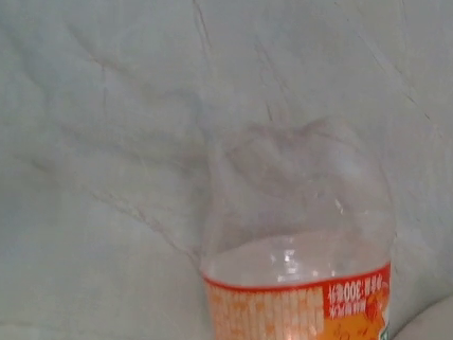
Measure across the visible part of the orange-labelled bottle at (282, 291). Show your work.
Physical size ≈ 5.9 cm
Opposite edges: (205, 291), (390, 291)
Apparent size = 390 - 205 = 185 px
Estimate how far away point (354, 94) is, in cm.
19.2
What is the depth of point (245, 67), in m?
0.160
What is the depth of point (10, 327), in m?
0.122
